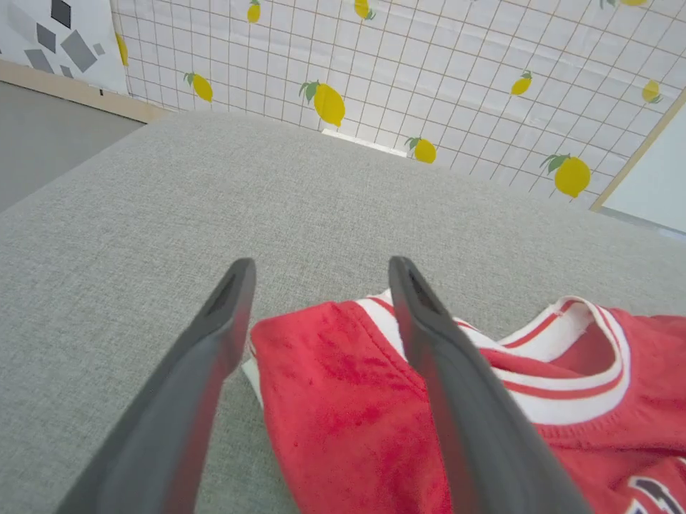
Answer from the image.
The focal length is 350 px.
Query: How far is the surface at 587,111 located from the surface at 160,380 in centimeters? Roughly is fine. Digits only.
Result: 94
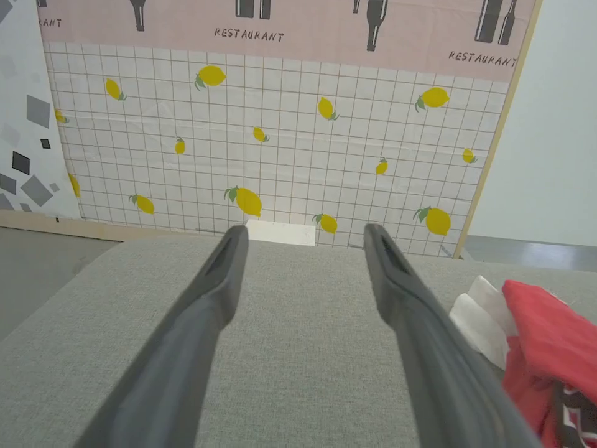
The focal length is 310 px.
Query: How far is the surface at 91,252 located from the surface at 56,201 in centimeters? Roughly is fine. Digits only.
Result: 21
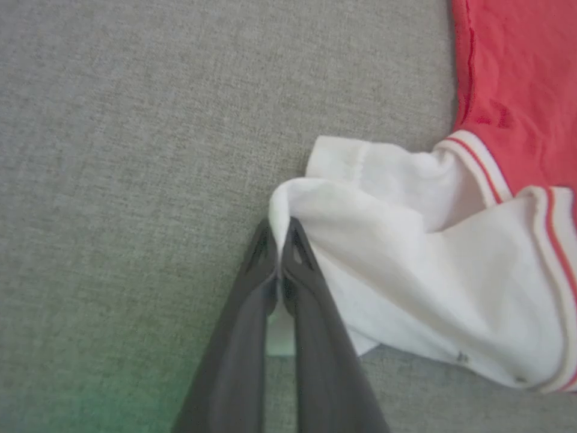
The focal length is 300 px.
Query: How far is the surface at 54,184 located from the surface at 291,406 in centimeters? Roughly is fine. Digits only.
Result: 10
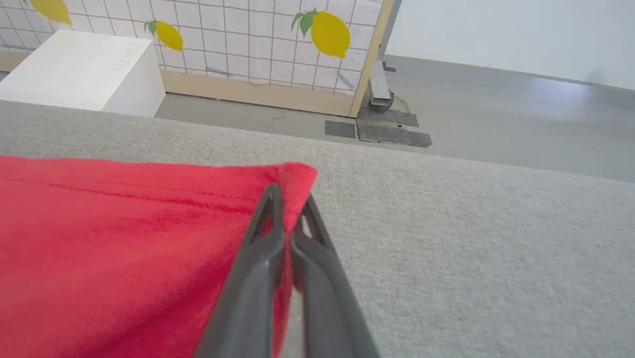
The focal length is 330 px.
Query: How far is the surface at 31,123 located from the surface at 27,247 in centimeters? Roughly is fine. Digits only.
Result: 12
